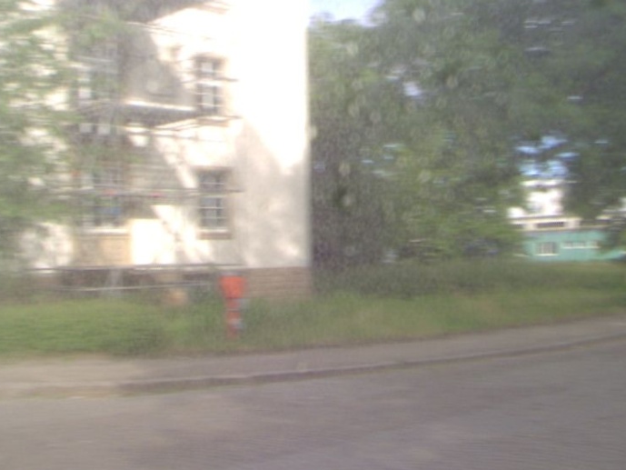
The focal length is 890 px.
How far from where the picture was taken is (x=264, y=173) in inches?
1193

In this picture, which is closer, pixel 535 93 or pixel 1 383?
pixel 1 383

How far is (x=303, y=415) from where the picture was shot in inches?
329

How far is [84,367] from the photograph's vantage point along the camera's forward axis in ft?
40.1

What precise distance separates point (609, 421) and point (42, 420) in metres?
5.38

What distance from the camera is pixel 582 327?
684 inches

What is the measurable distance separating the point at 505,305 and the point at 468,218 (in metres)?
42.2

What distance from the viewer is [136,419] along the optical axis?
8.54 m

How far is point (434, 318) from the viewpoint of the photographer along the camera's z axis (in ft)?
54.2

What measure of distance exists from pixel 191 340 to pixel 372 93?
37.9ft

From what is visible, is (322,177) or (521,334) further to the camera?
(322,177)

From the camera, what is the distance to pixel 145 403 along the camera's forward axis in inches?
388

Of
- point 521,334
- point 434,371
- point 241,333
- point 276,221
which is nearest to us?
point 434,371

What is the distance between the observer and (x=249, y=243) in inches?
1170

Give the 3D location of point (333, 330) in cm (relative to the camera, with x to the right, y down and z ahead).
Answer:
(34, 155, 1499)

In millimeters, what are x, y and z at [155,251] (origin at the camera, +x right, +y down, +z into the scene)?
(-4847, 480, 27118)

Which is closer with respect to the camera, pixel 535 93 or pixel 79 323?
pixel 79 323

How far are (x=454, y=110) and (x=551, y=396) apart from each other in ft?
45.3

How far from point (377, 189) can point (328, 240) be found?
12.9ft

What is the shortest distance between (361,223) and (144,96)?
18.8m

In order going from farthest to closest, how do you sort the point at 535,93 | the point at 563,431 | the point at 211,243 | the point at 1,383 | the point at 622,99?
the point at 211,243 > the point at 622,99 > the point at 535,93 > the point at 1,383 > the point at 563,431

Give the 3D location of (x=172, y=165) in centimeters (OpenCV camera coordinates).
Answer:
(-440, -205, 2767)

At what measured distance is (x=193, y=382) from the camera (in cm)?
1162
